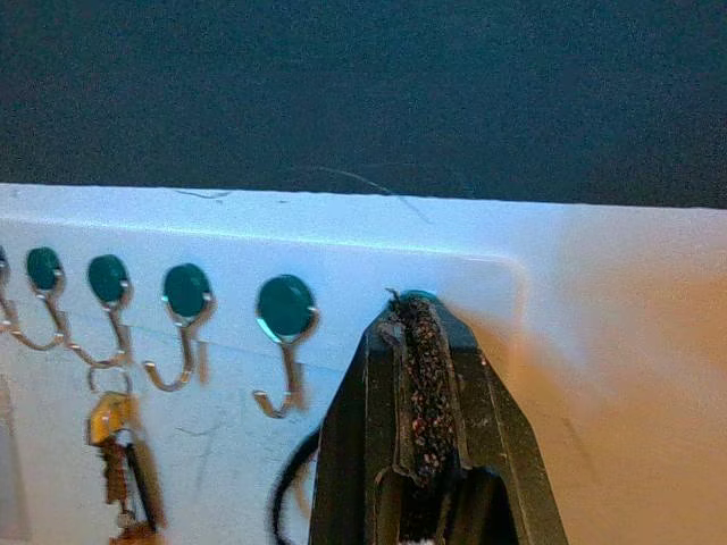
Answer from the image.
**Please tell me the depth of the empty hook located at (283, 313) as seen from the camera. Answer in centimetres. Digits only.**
12.9

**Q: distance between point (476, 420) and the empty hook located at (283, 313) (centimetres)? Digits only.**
7.1

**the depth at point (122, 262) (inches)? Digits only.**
6.2

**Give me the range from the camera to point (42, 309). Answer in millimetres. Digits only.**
184

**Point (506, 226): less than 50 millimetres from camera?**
no

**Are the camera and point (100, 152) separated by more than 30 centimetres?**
no

